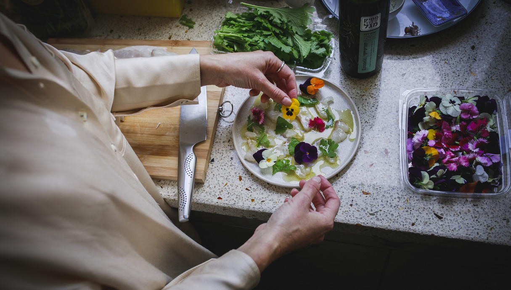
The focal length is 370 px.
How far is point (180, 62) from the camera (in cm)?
61.5
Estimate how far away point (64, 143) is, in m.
0.389
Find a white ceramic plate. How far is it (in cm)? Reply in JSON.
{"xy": [342, 150], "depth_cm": 62.5}
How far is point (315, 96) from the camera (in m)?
0.681
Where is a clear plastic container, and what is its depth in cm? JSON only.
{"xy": [294, 66], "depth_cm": 72.2}
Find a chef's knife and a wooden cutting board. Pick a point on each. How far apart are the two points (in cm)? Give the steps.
Chef's knife: at (186, 152), depth: about 63.9 cm
Wooden cutting board: at (161, 121), depth: about 69.5 cm
Offset in the image plane: about 8.1 cm
Depth offset = 69.5 - 63.9 = 5.6 cm
Straight-line distance = sqrt(offset in the image plane^2 + depth offset^2) = sqrt(8.1^2 + 5.6^2) = 9.8 cm
